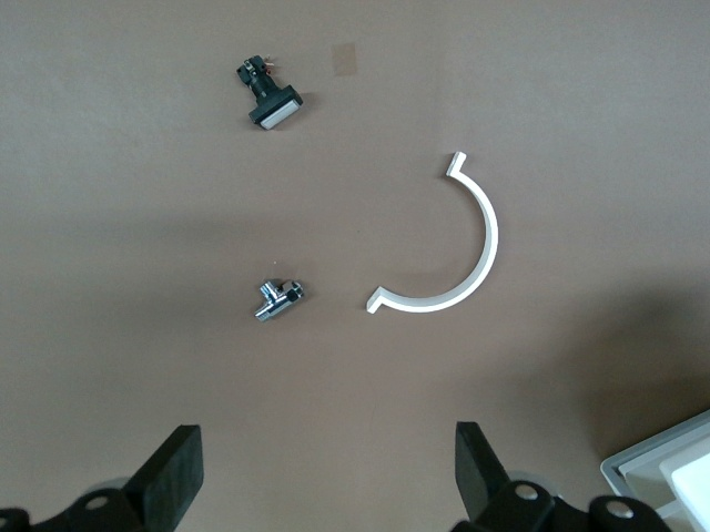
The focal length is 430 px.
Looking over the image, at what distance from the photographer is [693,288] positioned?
1.570 ft

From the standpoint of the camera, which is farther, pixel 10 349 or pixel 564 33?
pixel 10 349

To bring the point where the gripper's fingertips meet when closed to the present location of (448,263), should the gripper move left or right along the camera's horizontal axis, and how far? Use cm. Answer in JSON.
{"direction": "right", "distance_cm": 11.0}

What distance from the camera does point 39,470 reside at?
554 millimetres

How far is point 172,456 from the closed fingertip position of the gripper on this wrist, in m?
0.059

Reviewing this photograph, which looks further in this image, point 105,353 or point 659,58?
point 105,353

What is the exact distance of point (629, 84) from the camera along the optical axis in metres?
0.424

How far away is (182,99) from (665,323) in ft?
1.915

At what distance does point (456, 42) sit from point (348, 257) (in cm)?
24.1

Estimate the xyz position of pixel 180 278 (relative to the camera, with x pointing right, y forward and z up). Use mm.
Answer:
(-201, 484, -9)

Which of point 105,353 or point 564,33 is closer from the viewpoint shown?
point 564,33

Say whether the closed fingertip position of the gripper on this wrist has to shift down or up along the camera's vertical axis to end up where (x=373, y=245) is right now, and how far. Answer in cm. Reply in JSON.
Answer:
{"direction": "up", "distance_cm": 9.0}

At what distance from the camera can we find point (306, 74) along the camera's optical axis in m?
0.426

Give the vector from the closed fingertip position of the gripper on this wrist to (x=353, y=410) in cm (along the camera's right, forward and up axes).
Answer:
(0.4, 36.2, -10.9)

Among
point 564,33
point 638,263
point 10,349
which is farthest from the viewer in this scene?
point 10,349

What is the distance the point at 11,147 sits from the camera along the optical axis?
449 millimetres

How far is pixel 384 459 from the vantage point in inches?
21.42

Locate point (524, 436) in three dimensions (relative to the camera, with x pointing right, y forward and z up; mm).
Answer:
(207, 533, -206)

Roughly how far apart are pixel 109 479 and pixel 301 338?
0.328 metres

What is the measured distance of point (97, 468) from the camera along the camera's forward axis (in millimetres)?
552

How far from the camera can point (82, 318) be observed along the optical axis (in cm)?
49.9

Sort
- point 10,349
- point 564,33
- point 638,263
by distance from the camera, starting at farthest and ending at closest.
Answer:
point 10,349 > point 638,263 > point 564,33

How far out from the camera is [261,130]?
44.1cm

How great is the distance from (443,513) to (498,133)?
0.481 m

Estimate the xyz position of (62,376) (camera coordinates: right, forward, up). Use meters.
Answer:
(-0.360, 0.518, -0.128)

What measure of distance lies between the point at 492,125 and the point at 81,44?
0.417 metres

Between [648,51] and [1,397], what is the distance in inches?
32.28
